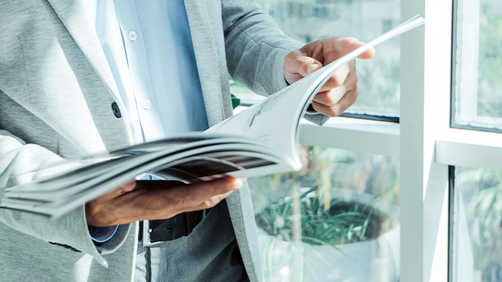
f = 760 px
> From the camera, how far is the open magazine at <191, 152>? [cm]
64.2 cm from the camera.
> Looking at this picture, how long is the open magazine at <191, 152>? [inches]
I'd say 15.7 in.
